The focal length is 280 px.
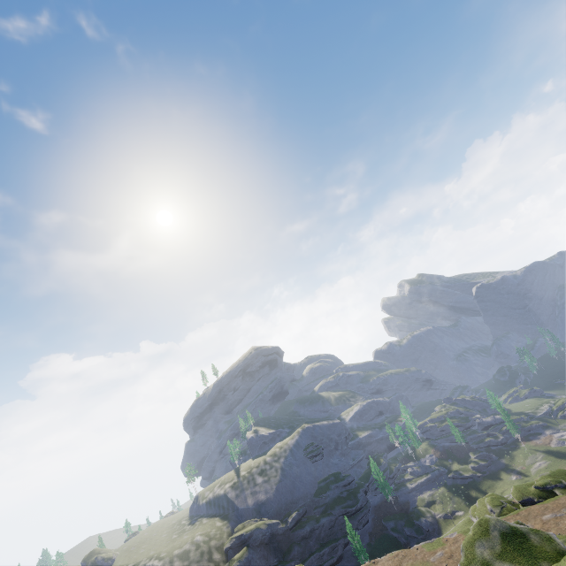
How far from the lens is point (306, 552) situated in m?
76.7

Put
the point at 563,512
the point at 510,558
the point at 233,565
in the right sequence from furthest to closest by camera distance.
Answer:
the point at 233,565, the point at 563,512, the point at 510,558

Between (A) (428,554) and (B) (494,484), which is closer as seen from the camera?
(A) (428,554)

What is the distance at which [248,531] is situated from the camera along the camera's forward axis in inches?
2982

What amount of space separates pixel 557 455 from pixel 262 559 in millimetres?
83967

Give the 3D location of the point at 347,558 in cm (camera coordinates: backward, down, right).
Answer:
(-7875, 7666, 1784)

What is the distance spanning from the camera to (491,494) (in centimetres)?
4744

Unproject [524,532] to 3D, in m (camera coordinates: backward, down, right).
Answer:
(-28.55, 25.20, 24.40)

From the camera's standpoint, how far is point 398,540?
262ft

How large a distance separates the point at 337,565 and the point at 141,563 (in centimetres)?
5422

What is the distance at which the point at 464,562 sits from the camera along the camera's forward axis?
28844 millimetres

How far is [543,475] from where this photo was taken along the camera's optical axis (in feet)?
149

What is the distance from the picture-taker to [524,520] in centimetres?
3950

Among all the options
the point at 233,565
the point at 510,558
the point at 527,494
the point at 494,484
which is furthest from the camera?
the point at 494,484

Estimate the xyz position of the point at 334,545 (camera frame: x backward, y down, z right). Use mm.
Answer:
(-77938, 72214, 14248)

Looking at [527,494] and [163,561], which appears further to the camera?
[163,561]

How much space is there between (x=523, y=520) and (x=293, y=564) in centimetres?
6086

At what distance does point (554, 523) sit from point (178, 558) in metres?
86.5

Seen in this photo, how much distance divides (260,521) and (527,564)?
73.5 metres

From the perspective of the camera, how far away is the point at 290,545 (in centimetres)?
7756

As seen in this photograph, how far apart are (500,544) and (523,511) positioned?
19434 millimetres

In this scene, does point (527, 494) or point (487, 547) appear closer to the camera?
point (487, 547)

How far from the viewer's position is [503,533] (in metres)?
29.0
